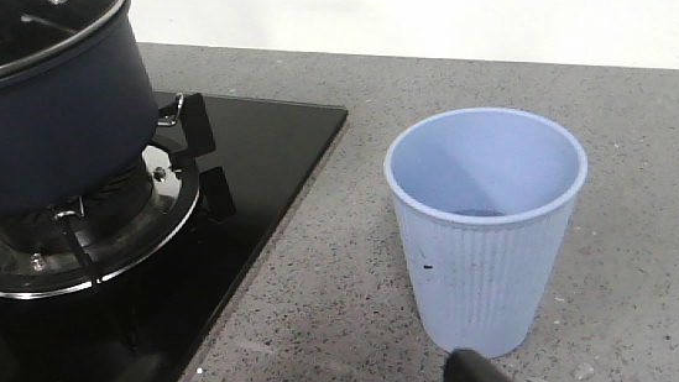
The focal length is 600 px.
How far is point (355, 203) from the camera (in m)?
0.423
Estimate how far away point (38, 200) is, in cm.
34.2
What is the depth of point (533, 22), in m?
0.503
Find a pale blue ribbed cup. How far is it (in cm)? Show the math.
Position in the image: (486, 182)
Edge pixels: (426, 331), (506, 109)
Span in the image = sqrt((506 - 426)^2 + (331 - 109)^2) = 236 px
Real span: about 11.8 cm
Distance = focal length * real span / span in the image = 600 * 11.8 / 236 = 30.0 cm
